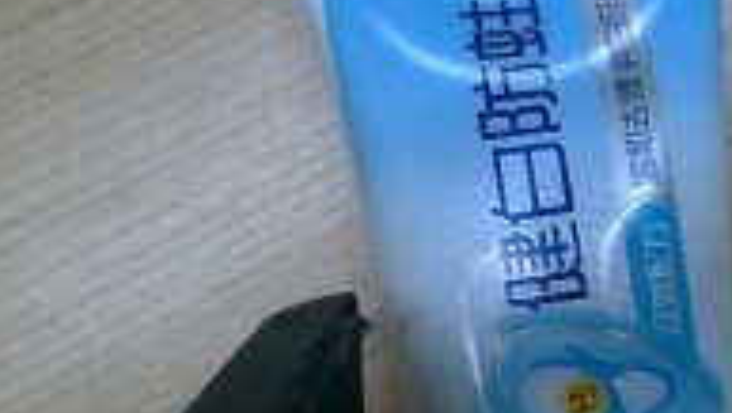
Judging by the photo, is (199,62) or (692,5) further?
(199,62)

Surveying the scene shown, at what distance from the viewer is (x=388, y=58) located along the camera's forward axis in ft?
0.353

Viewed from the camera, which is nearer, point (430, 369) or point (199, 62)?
point (430, 369)

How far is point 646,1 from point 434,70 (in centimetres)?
2.9

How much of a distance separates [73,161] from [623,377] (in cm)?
8.6

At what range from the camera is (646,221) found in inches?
3.87

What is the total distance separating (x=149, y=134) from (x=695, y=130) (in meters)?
0.078

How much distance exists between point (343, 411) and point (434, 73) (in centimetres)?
4.3

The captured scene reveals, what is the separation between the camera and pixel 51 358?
0.436ft

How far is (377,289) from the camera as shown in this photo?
0.410ft

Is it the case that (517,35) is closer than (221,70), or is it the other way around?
(517,35)

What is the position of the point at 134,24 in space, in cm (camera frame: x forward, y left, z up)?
(13.1, 3.2, 2.6)

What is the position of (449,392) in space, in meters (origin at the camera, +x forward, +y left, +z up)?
(0.099, -0.010, -0.023)

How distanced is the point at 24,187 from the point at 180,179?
0.076 ft

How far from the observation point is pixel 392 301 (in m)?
0.100

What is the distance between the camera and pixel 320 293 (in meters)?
0.126

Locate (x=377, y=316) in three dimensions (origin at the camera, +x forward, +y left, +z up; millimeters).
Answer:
(125, -2, -17)

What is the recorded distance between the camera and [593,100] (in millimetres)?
102

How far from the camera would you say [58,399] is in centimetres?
13.3

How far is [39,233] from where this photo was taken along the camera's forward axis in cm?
13.3
